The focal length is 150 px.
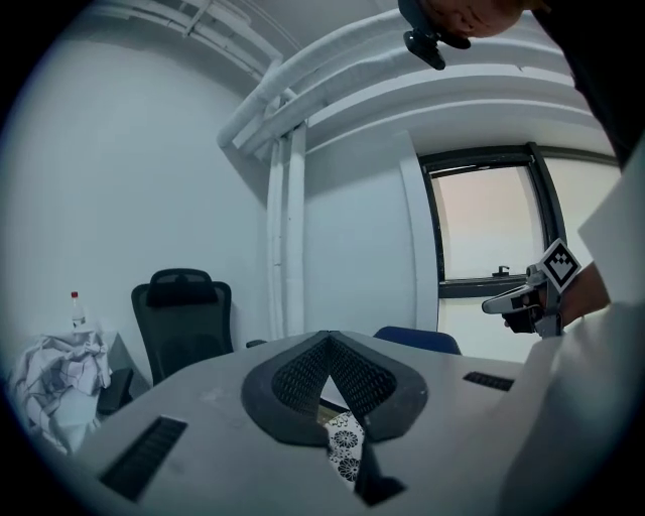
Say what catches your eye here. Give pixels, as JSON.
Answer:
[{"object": "cushion", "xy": [346, 449]}]

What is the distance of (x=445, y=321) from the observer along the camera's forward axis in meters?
0.740

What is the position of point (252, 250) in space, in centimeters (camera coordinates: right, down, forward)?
(-50.2, -4.9, 100.9)

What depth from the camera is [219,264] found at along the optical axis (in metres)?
0.807

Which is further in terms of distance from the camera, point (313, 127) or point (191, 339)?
point (313, 127)

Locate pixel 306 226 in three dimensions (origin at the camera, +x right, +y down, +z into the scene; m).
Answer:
(-0.109, -0.200, 0.957)

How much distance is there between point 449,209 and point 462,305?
1.960ft

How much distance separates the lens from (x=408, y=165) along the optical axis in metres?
0.623

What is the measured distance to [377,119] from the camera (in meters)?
0.720

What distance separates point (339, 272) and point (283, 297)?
12.80 inches

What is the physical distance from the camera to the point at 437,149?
728mm

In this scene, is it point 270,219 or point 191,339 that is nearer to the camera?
point 191,339

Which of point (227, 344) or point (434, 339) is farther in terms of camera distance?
point (227, 344)

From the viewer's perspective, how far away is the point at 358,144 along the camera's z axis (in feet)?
2.586

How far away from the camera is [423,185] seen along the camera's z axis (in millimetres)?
590

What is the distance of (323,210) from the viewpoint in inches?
35.46

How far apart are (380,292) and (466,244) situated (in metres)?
0.637

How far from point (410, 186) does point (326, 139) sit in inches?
27.54
